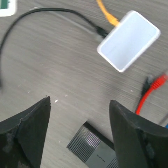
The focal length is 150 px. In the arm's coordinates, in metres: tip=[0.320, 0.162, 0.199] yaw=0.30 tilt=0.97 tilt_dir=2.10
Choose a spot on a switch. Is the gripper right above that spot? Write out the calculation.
Switch: pixel (129, 40)
Where the gripper would land: (108, 96)
Error right in the image ≈ 0.045 m
Error up in the image ≈ 0.109 m
Image right, in the arm's axes = (cos(yaw), sin(yaw)) = (cos(0.30), sin(0.30)) = (0.955, 0.296)
Image up, in the arm's axes = (-sin(yaw), cos(yaw)) = (-0.296, 0.955)
Move = error right × image right + error up × image up = 0.045 × (0.955, 0.296) + 0.109 × (-0.296, 0.955) = (0.011, 0.117) m
Goal = tip + move = (0.320, 0.162) + (0.011, 0.117) = (0.331, 0.279) m
Distance to move = √(0.011² + 0.117²) = 0.118 m
Lined up (within 0.02 m)? 0.118 ≥ 0.02, so no
